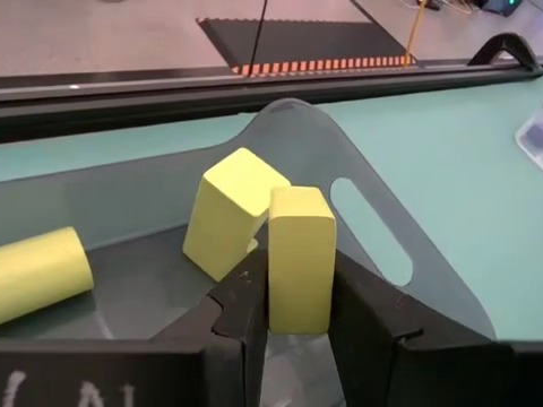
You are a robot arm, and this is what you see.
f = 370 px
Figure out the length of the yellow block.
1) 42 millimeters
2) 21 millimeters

1)

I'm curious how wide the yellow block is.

16 millimeters

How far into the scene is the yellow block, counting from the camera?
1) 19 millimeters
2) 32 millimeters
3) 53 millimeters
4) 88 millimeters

4)

